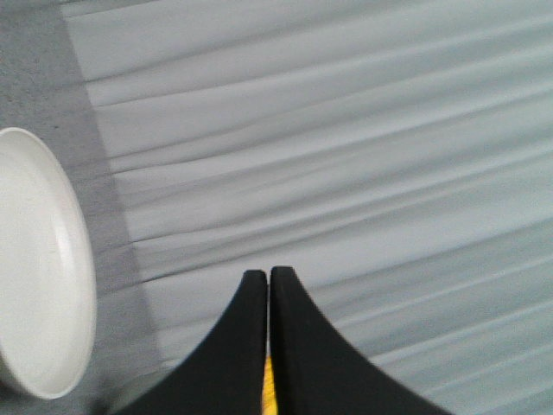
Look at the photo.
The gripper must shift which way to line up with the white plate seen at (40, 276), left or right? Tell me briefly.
For the white plate seen at (40, 276), it's left.
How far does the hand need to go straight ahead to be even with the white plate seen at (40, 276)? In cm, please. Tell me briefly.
About 22.8 centimeters along the axis.
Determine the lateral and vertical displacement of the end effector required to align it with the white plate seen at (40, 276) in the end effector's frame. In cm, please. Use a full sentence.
It's 19.4 centimeters left and 13.8 centimeters down in the gripper's frame.
